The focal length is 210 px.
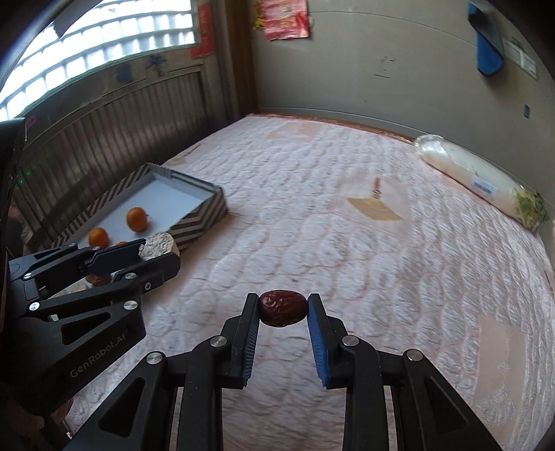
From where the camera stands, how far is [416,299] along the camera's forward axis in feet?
0.534

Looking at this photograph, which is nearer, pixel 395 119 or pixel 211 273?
pixel 211 273

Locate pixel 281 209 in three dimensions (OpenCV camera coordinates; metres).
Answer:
(0.003, -0.044, 0.253)

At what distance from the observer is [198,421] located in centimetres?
4.0

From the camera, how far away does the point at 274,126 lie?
475 mm

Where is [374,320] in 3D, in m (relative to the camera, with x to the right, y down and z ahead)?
(0.079, 0.061, 0.156)

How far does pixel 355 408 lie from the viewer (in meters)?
0.044

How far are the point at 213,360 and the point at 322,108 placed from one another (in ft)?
2.589

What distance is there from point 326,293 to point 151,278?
136 mm

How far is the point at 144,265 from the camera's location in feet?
0.369

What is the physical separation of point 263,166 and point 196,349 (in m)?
0.311

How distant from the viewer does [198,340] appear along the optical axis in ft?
0.500

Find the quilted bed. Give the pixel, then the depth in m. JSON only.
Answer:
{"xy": [347, 243], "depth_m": 0.213}

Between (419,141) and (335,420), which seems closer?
(335,420)

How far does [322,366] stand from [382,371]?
0.023 m

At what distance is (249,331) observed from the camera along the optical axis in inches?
3.45

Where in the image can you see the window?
(104, 38)

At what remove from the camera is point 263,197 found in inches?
10.64

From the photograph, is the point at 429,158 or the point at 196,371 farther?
the point at 429,158
